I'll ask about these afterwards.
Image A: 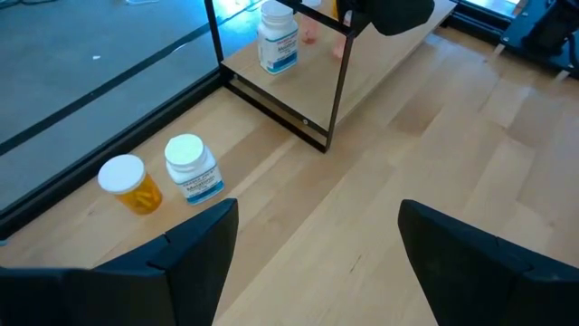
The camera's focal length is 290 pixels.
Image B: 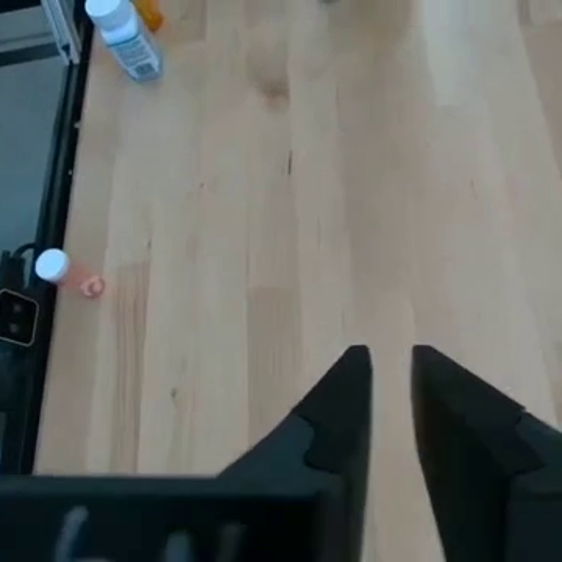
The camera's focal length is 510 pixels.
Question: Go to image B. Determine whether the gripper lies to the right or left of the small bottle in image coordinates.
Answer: Right.

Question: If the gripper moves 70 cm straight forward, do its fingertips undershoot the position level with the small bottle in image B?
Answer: No.

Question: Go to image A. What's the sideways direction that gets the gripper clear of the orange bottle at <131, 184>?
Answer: Right.

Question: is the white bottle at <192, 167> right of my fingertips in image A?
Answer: No.

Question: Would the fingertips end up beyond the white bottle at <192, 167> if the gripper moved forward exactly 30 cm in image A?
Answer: Yes.

